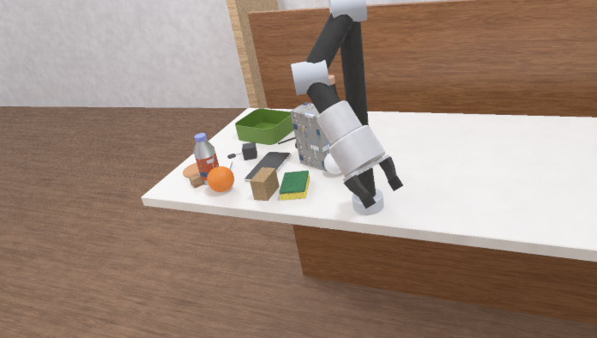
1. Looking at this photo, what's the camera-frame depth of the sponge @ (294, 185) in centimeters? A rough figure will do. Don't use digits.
One hundred forty-four centimetres.
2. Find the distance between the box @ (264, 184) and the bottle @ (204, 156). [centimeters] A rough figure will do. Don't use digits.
Twenty-one centimetres.
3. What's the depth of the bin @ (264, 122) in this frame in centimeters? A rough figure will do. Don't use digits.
One hundred eighty-nine centimetres.
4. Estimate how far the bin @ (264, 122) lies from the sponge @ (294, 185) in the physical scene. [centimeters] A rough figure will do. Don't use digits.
Fifty centimetres.
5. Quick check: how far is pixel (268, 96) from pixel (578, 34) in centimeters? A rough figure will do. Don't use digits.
One hundred eight centimetres.
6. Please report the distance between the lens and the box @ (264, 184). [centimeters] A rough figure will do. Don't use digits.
One hundred forty-two centimetres.
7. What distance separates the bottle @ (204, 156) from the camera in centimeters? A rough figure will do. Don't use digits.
One hundred fifty-three centimetres.
